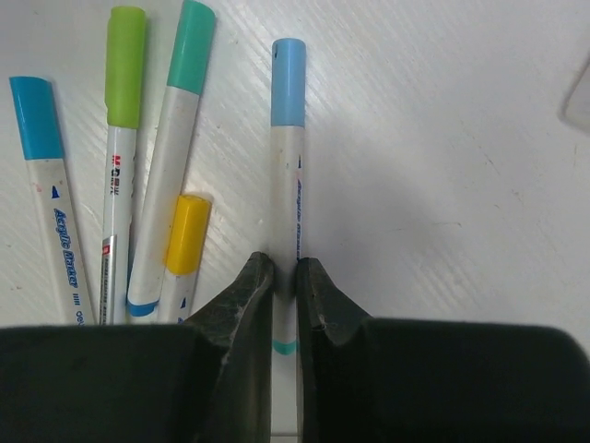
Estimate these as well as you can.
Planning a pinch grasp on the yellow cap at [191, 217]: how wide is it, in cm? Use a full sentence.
The real-world width of the yellow cap at [191, 217] is close to 1.3 centimetres.

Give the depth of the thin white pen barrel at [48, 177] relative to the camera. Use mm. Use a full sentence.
Seen from the camera, the thin white pen barrel at [48, 177] lies at a depth of 139 millimetres.

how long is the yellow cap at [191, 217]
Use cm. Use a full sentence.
Measured along its longest side, the yellow cap at [191, 217] is about 3.2 centimetres.

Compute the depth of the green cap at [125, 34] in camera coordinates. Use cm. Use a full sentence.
Seen from the camera, the green cap at [125, 34] lies at a depth of 12.8 centimetres.

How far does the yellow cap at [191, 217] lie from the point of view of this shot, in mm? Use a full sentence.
The yellow cap at [191, 217] sits 141 millimetres from the camera.

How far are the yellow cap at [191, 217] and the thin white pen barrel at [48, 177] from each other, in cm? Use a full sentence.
The yellow cap at [191, 217] and the thin white pen barrel at [48, 177] sit about 5.7 centimetres from each other.

